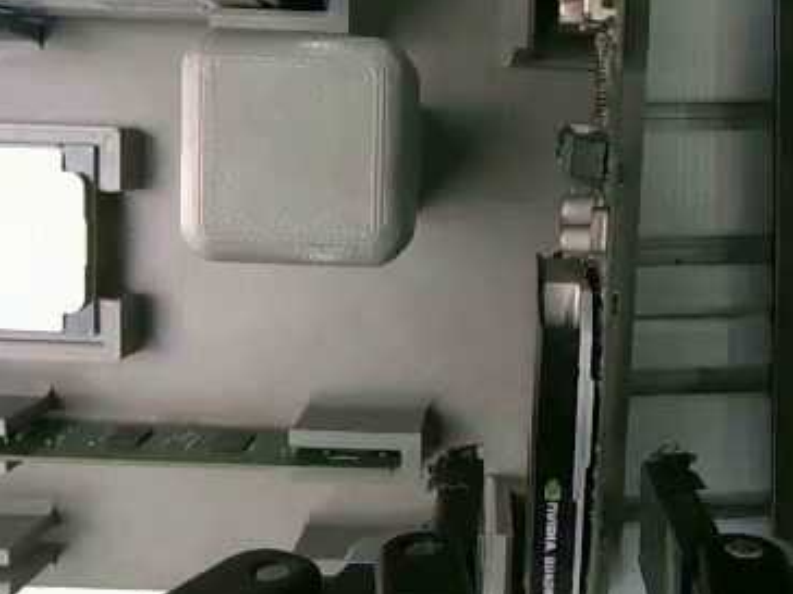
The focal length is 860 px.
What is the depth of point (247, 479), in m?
0.252
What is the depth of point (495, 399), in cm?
25.3
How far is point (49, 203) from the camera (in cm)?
22.9
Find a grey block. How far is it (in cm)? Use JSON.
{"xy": [303, 125], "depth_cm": 10.6}
